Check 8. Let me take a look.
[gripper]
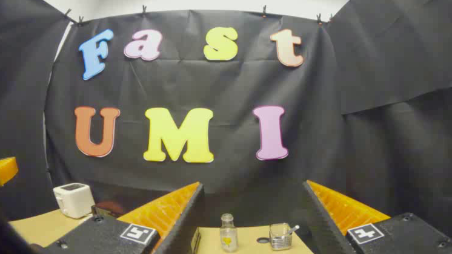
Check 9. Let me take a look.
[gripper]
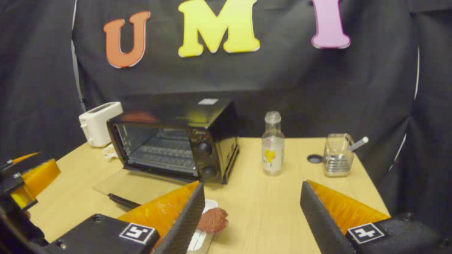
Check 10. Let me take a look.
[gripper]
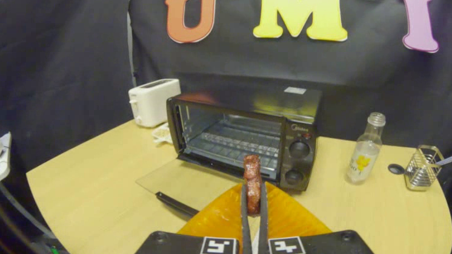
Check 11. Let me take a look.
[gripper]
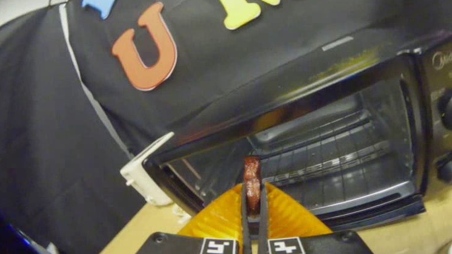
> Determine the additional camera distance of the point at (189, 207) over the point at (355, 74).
13.5 centimeters
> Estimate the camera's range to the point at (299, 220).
8.8 centimeters
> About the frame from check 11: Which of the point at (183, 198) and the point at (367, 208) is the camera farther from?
The point at (183, 198)
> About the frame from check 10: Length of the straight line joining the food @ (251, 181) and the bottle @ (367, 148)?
36.6 centimeters
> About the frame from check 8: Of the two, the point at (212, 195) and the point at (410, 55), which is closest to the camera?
The point at (410, 55)
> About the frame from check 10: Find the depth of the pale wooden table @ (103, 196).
42.6 centimeters
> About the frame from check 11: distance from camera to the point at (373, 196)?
16.8 centimeters
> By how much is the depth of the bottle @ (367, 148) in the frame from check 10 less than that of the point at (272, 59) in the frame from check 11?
12.1 centimeters
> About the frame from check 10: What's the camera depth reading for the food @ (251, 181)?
13.3 centimeters
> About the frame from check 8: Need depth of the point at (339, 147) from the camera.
97.1 centimeters
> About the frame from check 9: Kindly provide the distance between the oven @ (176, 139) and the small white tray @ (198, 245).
48.9 centimeters
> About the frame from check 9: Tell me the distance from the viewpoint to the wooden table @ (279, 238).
32.9 centimeters
